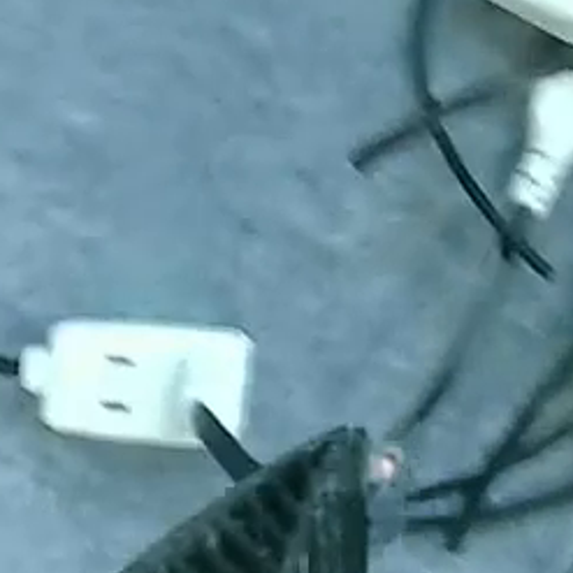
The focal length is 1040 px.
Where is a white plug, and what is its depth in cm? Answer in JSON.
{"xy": [128, 383], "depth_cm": 27.1}
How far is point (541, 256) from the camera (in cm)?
28.5
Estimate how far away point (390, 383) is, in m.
0.29
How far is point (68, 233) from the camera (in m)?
0.29
